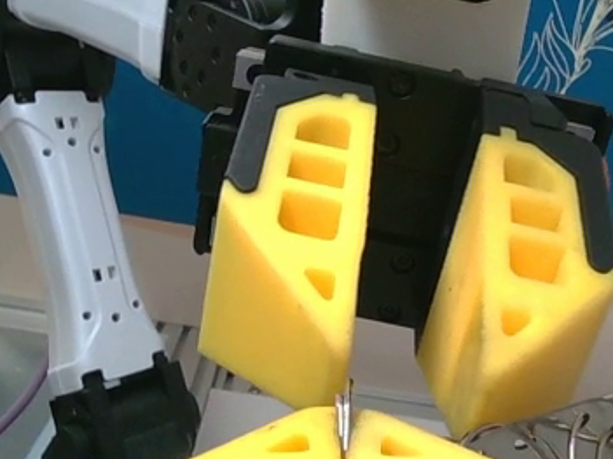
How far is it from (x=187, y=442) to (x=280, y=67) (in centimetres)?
35.4

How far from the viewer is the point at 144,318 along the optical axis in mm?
459

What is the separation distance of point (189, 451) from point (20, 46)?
283 mm

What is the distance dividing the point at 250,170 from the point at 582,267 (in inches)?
2.41

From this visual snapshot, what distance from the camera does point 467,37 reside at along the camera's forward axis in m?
0.177

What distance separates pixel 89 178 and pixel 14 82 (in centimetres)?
7.5

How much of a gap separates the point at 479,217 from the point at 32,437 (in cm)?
56.8

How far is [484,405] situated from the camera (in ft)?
0.339

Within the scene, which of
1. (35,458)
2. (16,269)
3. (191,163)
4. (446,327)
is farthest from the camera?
(16,269)

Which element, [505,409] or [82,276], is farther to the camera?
[82,276]

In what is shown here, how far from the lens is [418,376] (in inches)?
31.84

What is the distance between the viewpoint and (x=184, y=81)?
298 millimetres

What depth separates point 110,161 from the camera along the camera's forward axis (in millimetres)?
730

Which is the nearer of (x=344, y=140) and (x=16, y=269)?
(x=344, y=140)

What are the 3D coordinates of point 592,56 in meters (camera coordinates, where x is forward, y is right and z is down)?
(0.666, 0.287, -0.173)

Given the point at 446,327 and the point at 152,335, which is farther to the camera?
the point at 152,335

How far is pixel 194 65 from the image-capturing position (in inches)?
11.44

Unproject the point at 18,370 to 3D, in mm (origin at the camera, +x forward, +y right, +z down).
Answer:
(672, -275, 135)

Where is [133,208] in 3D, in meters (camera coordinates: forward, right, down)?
(0.747, -0.185, -0.023)

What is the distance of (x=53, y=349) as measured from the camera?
1.455 feet

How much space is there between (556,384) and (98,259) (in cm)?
37.7

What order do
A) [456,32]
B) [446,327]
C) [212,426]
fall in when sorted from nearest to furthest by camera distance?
[446,327]
[456,32]
[212,426]

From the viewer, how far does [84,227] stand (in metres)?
0.445
